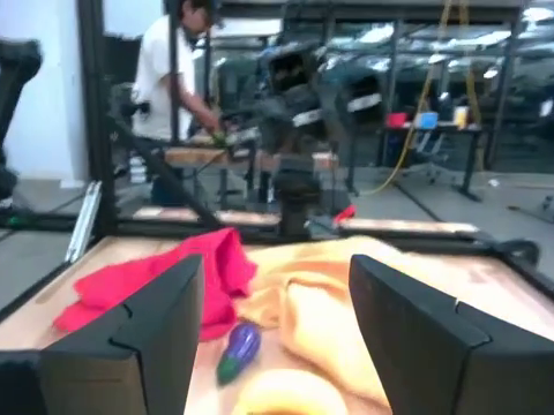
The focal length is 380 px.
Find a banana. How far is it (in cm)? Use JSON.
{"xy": [284, 391], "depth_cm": 33.1}
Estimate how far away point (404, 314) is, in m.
0.078
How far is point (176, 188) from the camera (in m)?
0.708
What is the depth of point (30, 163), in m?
3.925
